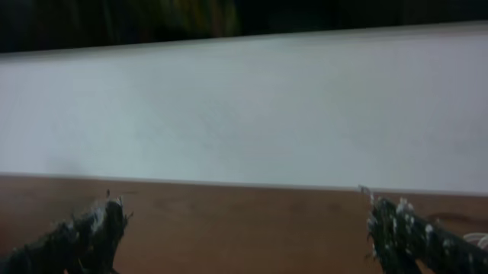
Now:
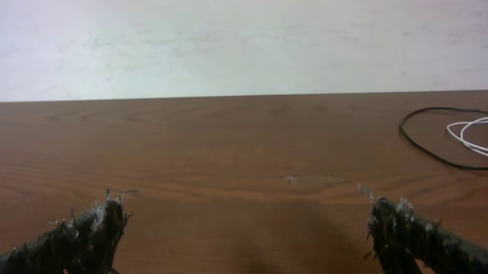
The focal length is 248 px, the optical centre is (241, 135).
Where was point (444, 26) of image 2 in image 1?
[451, 136]
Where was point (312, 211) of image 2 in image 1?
out of view
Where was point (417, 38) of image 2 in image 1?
[427, 144]
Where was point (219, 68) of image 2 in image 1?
[244, 160]
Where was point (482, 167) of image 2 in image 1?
out of view
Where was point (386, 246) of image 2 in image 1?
on the gripper
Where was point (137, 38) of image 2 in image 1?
[176, 131]
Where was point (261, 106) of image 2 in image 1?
[282, 199]
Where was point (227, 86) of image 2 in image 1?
[251, 175]
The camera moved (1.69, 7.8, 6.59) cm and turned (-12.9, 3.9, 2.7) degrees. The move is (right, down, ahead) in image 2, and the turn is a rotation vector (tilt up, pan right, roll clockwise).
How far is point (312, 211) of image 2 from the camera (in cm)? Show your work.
Match in image 1: out of view, so can't triangulate
Estimated depth ≈ 30.4 cm
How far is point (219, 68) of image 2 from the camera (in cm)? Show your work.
Match in image 1: (244, 160)
Lens distortion: small
With the camera's turn undone = (244, 160) rotated by (12.9, -3.9, -2.7) degrees = (227, 104)
Shift in y = 104 - 68 = 36 px
Pixels from centre = 104 - 135 = -31 px
Depth = (focal length · move down - pixels from centre · move ahead) / shift = (248 · 7.8 - (-31) · 6.59) / 36 = (1934.4 - (-204.29)) / 36 = 2138.69 / 36 = 59.4 cm
